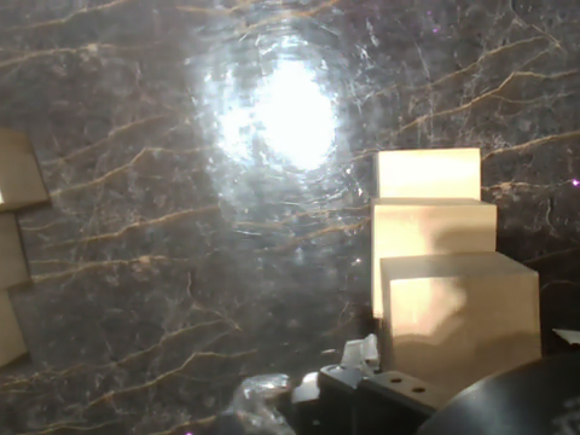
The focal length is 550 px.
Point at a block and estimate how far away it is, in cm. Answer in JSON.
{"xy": [9, 187], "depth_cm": 33.9}
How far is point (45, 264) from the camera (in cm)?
38.4
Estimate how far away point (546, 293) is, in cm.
39.0
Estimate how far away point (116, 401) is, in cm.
39.4
